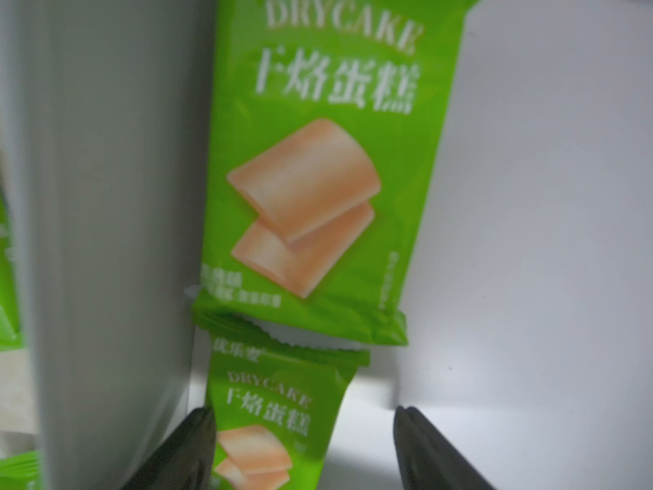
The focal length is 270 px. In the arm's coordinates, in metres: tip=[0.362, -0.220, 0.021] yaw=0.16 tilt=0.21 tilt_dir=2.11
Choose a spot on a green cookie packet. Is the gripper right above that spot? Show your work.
Green cookie packet: pixel (267, 407)
Spot straight below the gripper: (293, 409)
Offset right in the picture ~ -0.007 m
Offset up in the picture ~ 0.010 m
Picture right, in the arm's axes = (cos(yaw), sin(yaw)) = (cos(0.16), sin(0.16)) = (0.987, 0.159)
Picture up, in the arm's axes = (-sin(yaw), cos(yaw)) = (-0.159, 0.987)
Move = offset right * picture right + offset up * picture up = -0.007 * (0.987, 0.159) + 0.010 * (-0.159, 0.987) = (-0.008, 0.009) m
Target = tip + move = (0.362, -0.220) + (-0.008, 0.009) = (0.354, -0.211) m
Distance to move = sqrt((-0.008)**2 + 0.009**2) = 0.012 m
Lined up (within 0.02 m)? 0.012 < 0.02, so yes
